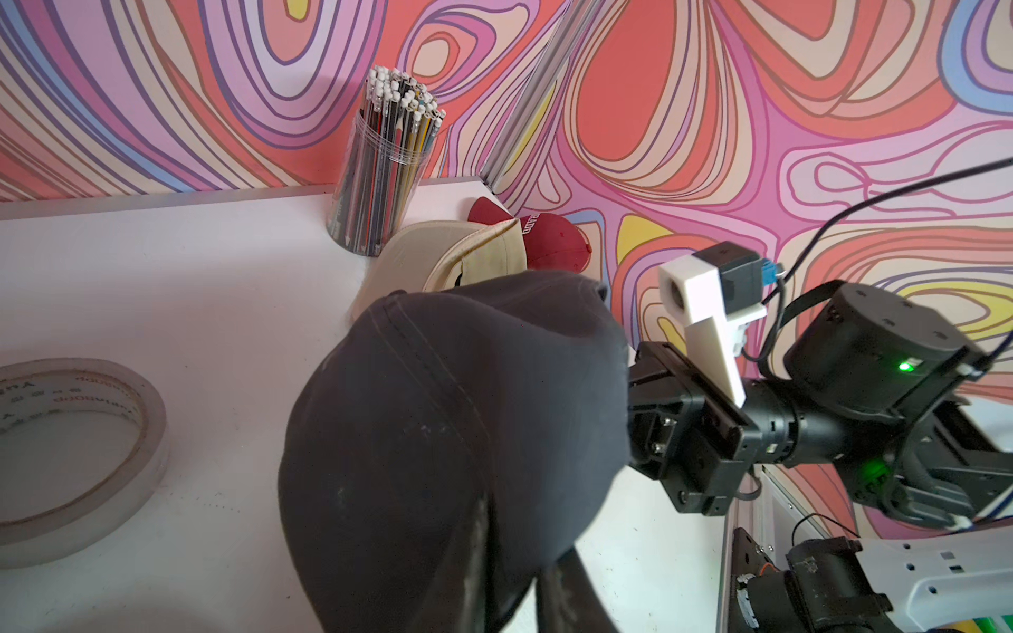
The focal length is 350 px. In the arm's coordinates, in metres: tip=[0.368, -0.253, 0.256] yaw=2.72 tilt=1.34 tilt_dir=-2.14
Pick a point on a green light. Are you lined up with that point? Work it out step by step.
Green light: at (905, 366)
Going straight down, the gripper lands: below the image
Offset right in the image ≈ 0.218 m
Offset up in the image ≈ 0.090 m
Image right, in the arm's axes = (cos(yaw), sin(yaw)) = (cos(2.72), sin(2.72)) = (-0.912, 0.409)
Image up, in the arm's axes = (-sin(yaw), cos(yaw)) = (-0.409, -0.912)
Move = offset right * image right + offset up * image up = 0.218 * (-0.912, 0.409) + 0.090 * (-0.409, -0.912) = (-0.236, 0.007) m
Target = tip + move = (0.368, -0.253) + (-0.236, 0.007) = (0.132, -0.246) m
Distance to move = sqrt((-0.236)^2 + 0.007^2) = 0.236 m
Lined up (within 0.02 m)? 0.236 >= 0.02, so no
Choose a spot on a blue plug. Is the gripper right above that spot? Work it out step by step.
Blue plug: at (771, 273)
Going straight down, the gripper lands: below the image
Offset right in the image ≈ 0.139 m
Offset up in the image ≈ 0.126 m
Image right, in the arm's axes = (cos(yaw), sin(yaw)) = (cos(2.72), sin(2.72)) = (-0.912, 0.409)
Image up, in the arm's axes = (-sin(yaw), cos(yaw)) = (-0.409, -0.912)
Move = offset right * image right + offset up * image up = 0.139 * (-0.912, 0.409) + 0.126 * (-0.409, -0.912) = (-0.178, -0.058) m
Target = tip + move = (0.368, -0.253) + (-0.178, -0.058) = (0.190, -0.311) m
Distance to move = sqrt((-0.178)^2 + (-0.058)^2) = 0.187 m
Lined up (within 0.02 m)? 0.187 >= 0.02, so no
